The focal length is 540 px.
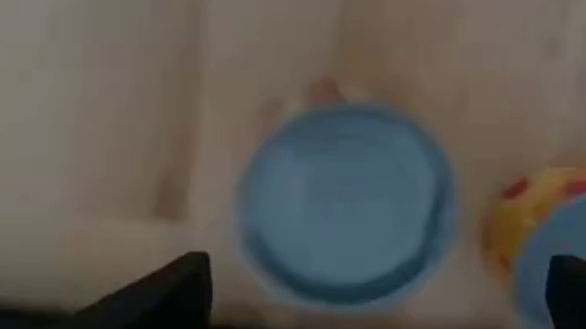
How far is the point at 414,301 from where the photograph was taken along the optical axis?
0.231m

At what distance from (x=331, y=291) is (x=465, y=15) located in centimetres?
11.3

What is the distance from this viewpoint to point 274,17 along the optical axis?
20.1 centimetres

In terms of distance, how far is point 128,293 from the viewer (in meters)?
0.085

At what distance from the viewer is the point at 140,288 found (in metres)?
0.087

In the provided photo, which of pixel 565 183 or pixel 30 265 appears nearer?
pixel 565 183

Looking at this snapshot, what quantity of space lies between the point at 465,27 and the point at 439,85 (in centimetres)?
2.4

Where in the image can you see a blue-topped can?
[346, 203]

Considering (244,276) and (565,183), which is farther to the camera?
(244,276)

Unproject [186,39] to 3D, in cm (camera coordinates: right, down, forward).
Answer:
(-3.8, -4.6, 20.4)

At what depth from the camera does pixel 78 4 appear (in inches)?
7.95

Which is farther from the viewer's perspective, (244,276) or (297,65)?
(244,276)

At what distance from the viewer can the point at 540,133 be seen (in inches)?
8.29

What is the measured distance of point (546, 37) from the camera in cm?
20.0

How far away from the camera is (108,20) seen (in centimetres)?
20.3

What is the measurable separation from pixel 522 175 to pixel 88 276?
18.5 cm

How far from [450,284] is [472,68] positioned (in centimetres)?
9.3

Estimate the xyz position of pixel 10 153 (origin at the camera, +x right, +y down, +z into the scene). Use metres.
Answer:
(-0.108, -0.004, 0.217)
